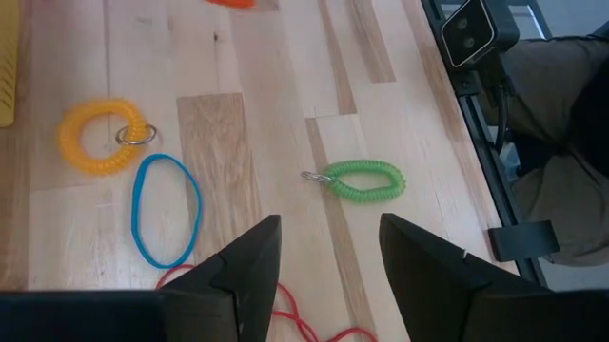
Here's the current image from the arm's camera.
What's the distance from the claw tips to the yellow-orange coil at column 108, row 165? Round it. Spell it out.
Sixteen centimetres
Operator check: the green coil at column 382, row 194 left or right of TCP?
Right
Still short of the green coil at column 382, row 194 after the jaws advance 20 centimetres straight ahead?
No
